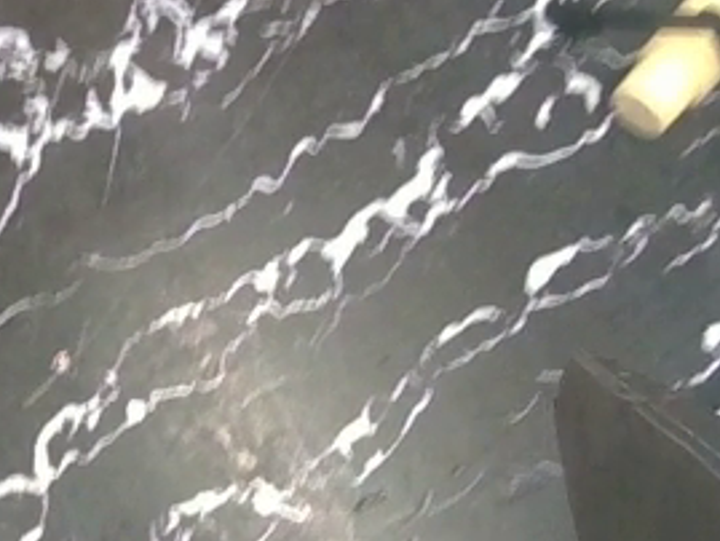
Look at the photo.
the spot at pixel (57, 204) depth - 42.7 cm.
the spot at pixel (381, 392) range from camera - 43.5 cm.
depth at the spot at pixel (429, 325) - 44.5 cm.
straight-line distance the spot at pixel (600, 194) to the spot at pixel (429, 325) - 9.0 cm.
